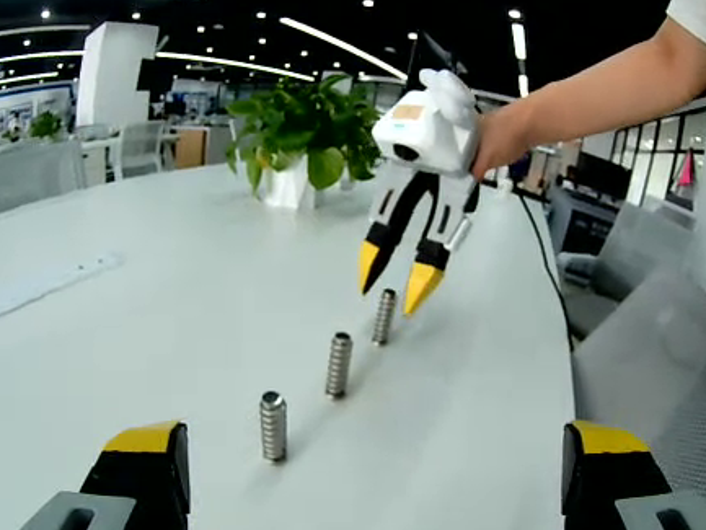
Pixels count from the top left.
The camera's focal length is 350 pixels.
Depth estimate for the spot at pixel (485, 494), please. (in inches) 7.2 inches.
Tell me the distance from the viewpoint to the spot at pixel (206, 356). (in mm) 279 millimetres.
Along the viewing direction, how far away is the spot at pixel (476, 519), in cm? 16.5 centimetres.
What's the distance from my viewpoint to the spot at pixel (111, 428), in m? 0.184 metres.
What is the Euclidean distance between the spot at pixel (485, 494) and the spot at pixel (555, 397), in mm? 148 millimetres.
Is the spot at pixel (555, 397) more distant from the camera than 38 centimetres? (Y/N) N.
